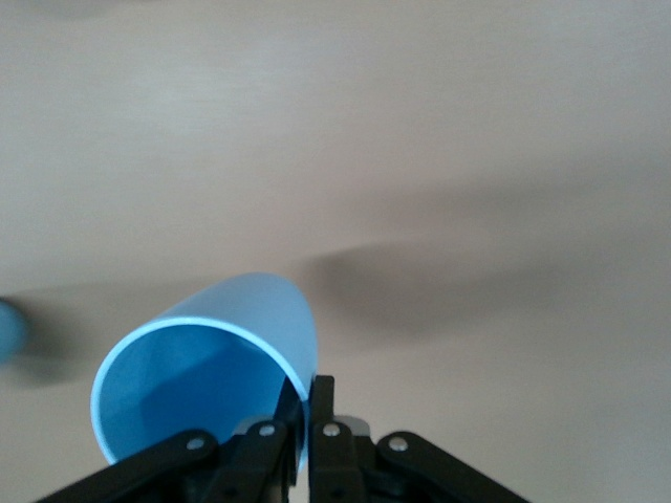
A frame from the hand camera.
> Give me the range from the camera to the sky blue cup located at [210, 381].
208 millimeters
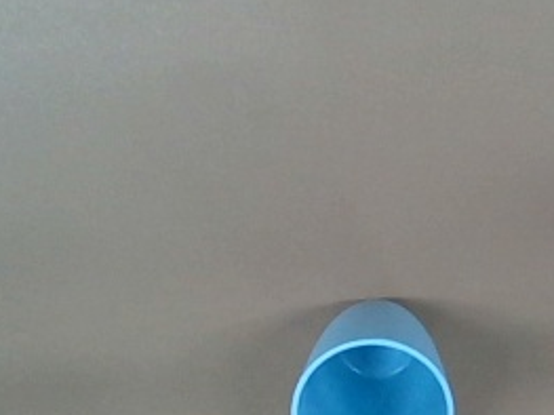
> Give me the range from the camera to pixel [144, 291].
508 millimeters
